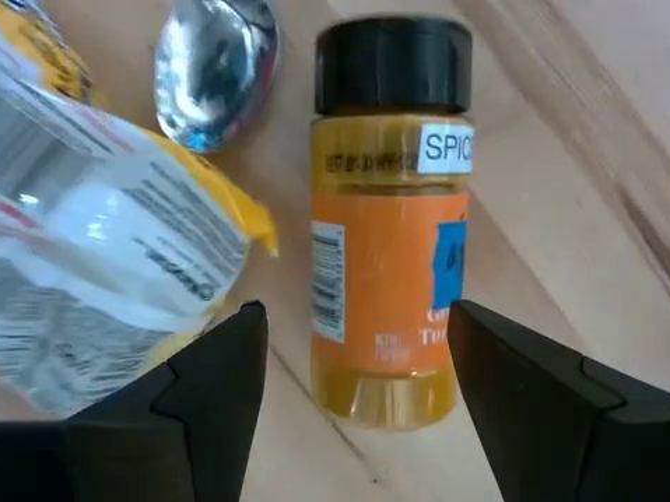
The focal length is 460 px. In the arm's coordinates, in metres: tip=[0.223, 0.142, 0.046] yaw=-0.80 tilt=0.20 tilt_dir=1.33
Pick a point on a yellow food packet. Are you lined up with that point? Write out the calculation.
Yellow food packet: pixel (46, 252)
Going straight down, the gripper lands at: (370, 307)
Offset right in the picture: about -0.086 m
Offset up in the picture: about 0.015 m
Picture right, in the arm's axes = (cos(yaw), sin(yaw)) = (cos(-0.80), sin(-0.80)) = (0.697, -0.717)
Picture up, in the arm's axes = (-sin(yaw), cos(yaw)) = (0.717, 0.697)
Move = offset right * picture right + offset up * picture up = -0.086 * (0.697, -0.717) + 0.015 * (0.717, 0.697) = (-0.049, 0.072) m
New position = tip + move = (0.223, 0.142) + (-0.049, 0.072) = (0.174, 0.214) m
Distance to move = sqrt((-0.049)^2 + 0.072^2) = 0.087 m
Lined up (within 0.02 m)? 0.087 >= 0.02, so no
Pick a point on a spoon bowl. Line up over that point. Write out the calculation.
Spoon bowl: pixel (216, 63)
Going straight down, the gripper lands at: (370, 307)
Offset right in the picture: about -0.048 m
Offset up in the picture: about 0.067 m
Picture right, in the arm's axes = (cos(yaw), sin(yaw)) = (cos(-0.80), sin(-0.80)) = (0.697, -0.717)
Picture up, in the arm's axes = (-sin(yaw), cos(yaw)) = (0.717, 0.697)
Move = offset right * picture right + offset up * picture up = -0.048 * (0.697, -0.717) + 0.067 * (0.717, 0.697) = (0.015, 0.081) m
New position = tip + move = (0.223, 0.142) + (0.015, 0.081) = (0.238, 0.223) m
Distance to move = sqrt(0.015^2 + 0.081^2) = 0.082 m
Lined up to begin with (within 0.02 m)? 0.082 >= 0.02, so no
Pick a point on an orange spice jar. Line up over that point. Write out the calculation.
Orange spice jar: pixel (390, 223)
Going straight down, the gripper lands at: (370, 307)
Offset right in the picture: about 0.005 m
Offset up in the picture: about 0.023 m
Picture right, in the arm's axes = (cos(yaw), sin(yaw)) = (cos(-0.80), sin(-0.80)) = (0.697, -0.717)
Picture up, in the arm's axes = (-sin(yaw), cos(yaw)) = (0.717, 0.697)
Move = offset right * picture right + offset up * picture up = 0.005 * (0.697, -0.717) + 0.023 * (0.717, 0.697) = (0.020, 0.012) m
New position = tip + move = (0.223, 0.142) + (0.020, 0.012) = (0.243, 0.154) m
Distance to move = sqrt(0.020^2 + 0.012^2) = 0.023 m
Lined up to begin with (within 0.02 m)? 0.023 >= 0.02, so no
